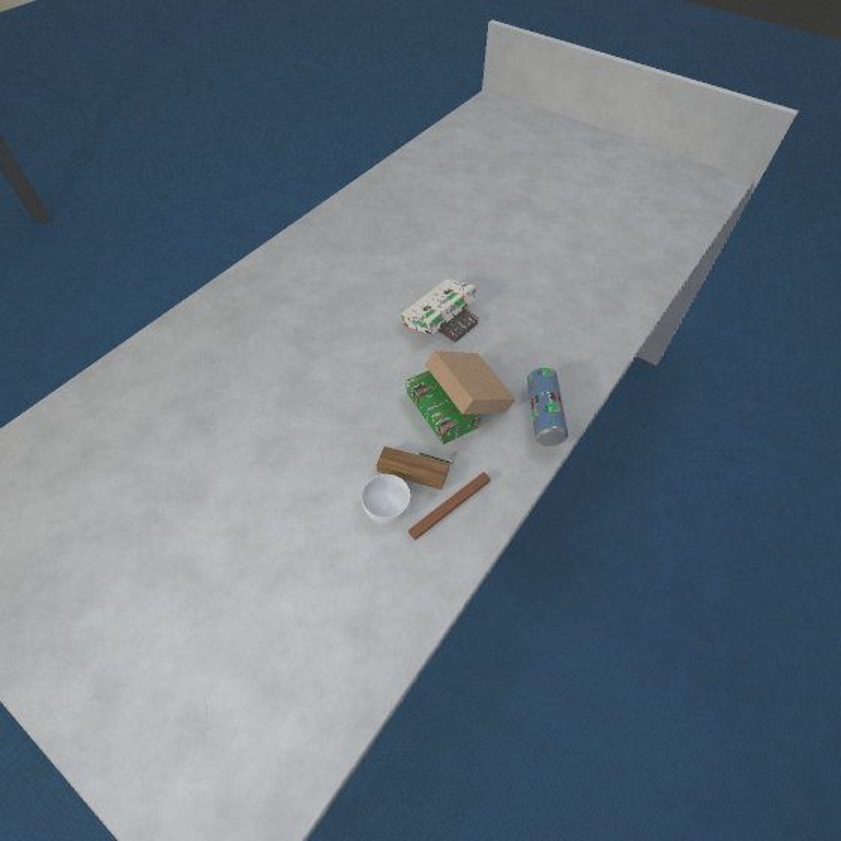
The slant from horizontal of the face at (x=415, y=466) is 1 deg.
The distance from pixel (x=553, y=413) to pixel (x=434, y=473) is 22 centimeters.
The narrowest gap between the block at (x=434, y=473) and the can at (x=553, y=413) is 15 centimeters.
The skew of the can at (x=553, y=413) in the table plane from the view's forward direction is 1 deg.
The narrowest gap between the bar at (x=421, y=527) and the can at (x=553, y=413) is 11 centimeters.
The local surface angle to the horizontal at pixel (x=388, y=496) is 0 deg.
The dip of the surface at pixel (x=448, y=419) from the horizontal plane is 1 deg.
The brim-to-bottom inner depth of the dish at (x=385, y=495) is 2 centimeters.
